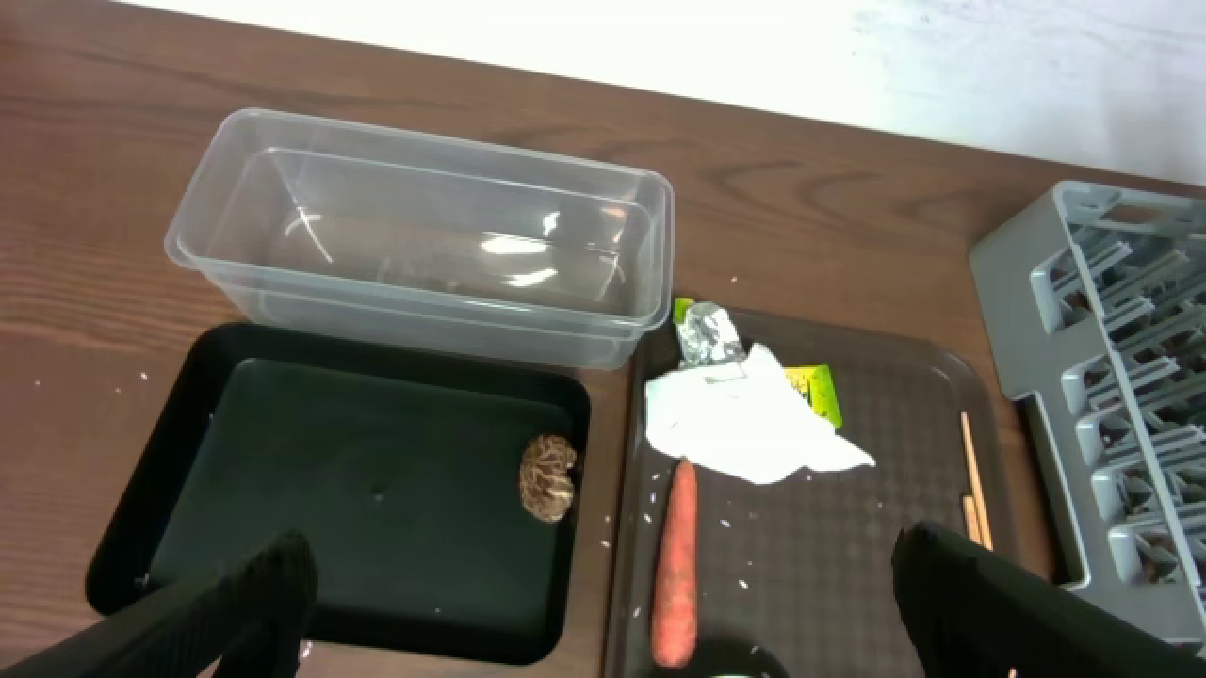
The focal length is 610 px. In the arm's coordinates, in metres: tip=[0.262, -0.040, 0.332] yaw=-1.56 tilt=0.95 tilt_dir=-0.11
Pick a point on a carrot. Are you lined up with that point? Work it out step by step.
Carrot: pixel (675, 564)
Where the gripper would land if lowered vertically: (516, 631)
Gap right in the picture ≈ 0.099 m
Gap up in the picture ≈ 0.042 m
Picture right, in the arm's axes = (cos(yaw), sin(yaw)) = (cos(-1.56), sin(-1.56)) = (0.011, -1.000)
Picture up, in the arm's axes = (-sin(yaw), cos(yaw)) = (1.000, 0.011)
Move = gap right × picture right + gap up × picture up = 0.099 × (0.011, -1.000) + 0.042 × (1.000, 0.011) = (0.043, -0.099) m
Target = tip + move = (0.262, -0.040) + (0.043, -0.099) = (0.305, -0.139) m
Length of the move = √(0.043² + (-0.099)²) = 0.108 m
Lined up (within 0.02 m)? 0.108 ≥ 0.02, so no
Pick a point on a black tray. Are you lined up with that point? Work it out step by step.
Black tray: pixel (349, 441)
Where the gripper would land if lowered vertically: (516, 631)
Gap right in the picture ≈ -0.126 m
Gap up in the picture ≈ 0.119 m
Picture right, in the arm's axes = (cos(yaw), sin(yaw)) = (cos(-1.56), sin(-1.56)) = (0.011, -1.000)
Picture up, in the arm's axes = (-sin(yaw), cos(yaw)) = (1.000, 0.011)
Move = gap right × picture right + gap up × picture up = -0.126 × (0.011, -1.000) + 0.119 × (1.000, 0.011) = (0.118, 0.127) m
Target = tip + move = (0.262, -0.040) + (0.118, 0.127) = (0.380, 0.087) m
Length of the move = √(0.118² + 0.127²) = 0.173 m
Lined up (within 0.02 m)? 0.173 ≥ 0.02, so no
